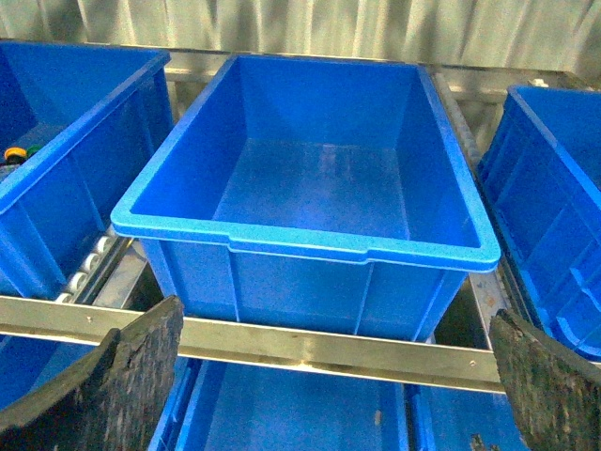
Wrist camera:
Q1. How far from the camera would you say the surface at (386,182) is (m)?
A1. 0.677 m

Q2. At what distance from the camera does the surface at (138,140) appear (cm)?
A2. 61.8 cm

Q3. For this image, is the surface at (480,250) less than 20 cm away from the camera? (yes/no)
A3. no

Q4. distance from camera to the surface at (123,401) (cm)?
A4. 7.3 cm

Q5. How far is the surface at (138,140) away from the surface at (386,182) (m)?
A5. 0.433 m

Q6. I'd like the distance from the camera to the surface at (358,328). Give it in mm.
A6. 412 mm

